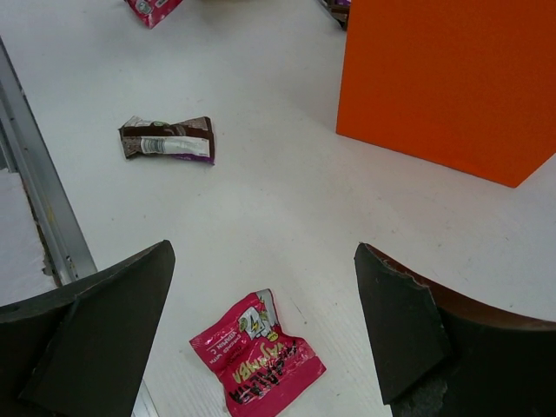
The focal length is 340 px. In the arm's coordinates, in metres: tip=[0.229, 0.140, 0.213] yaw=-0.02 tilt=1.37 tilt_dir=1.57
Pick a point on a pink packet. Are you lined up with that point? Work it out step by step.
Pink packet: at (265, 367)
Where the gripper would land, going straight down: (282, 324)
Offset right in the picture ~ -0.014 m
Offset up in the picture ~ -0.036 m
Picture right, in the arm's axes = (cos(yaw), sin(yaw)) = (cos(-0.02), sin(-0.02)) = (1.000, -0.020)
Picture up, in the arm's axes = (-sin(yaw), cos(yaw)) = (0.020, 1.000)
Move = offset right * picture right + offset up * picture up = -0.014 * (1.000, -0.020) + (-0.036) * (0.020, 1.000) = (-0.015, -0.036) m
New position = tip + move = (0.229, 0.140) + (-0.015, -0.036) = (0.214, 0.104) m
Distance to move = sqrt((-0.015)**2 + (-0.036)**2) = 0.039 m
Lined up (within 0.02 m)? 0.039 >= 0.02, so no
